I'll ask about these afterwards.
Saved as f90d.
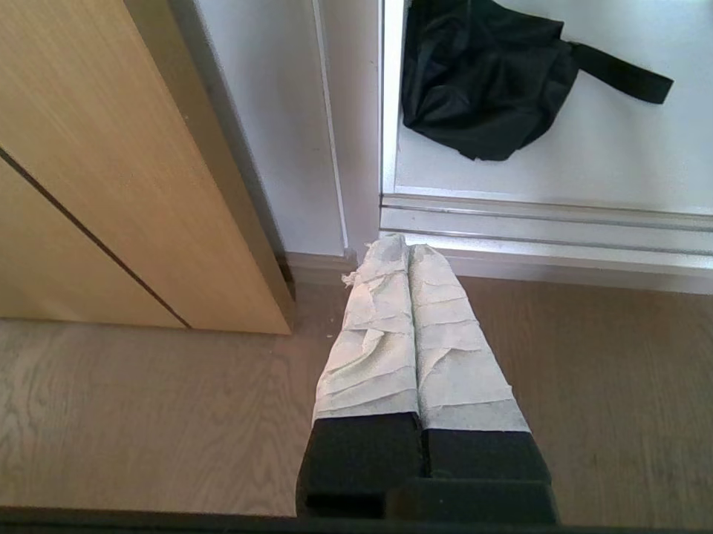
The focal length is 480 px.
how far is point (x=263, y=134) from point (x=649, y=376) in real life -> 645 millimetres
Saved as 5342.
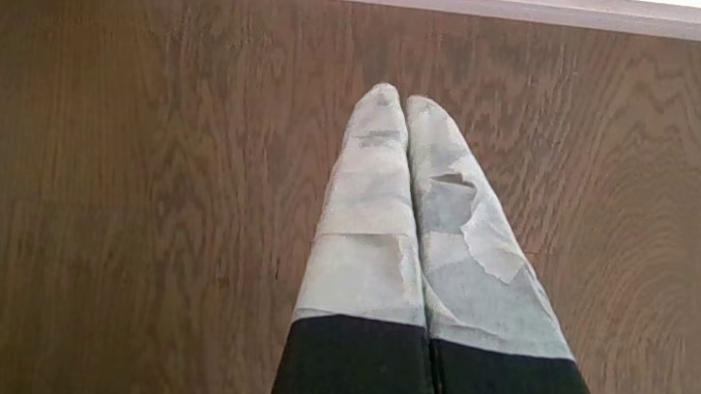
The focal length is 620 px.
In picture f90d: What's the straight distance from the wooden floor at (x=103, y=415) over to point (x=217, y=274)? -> 343 millimetres
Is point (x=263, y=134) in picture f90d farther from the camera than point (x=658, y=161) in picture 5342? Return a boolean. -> false
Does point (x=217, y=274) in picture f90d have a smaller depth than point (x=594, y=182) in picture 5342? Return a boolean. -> true
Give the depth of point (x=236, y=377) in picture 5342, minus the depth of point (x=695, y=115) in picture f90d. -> -204 millimetres
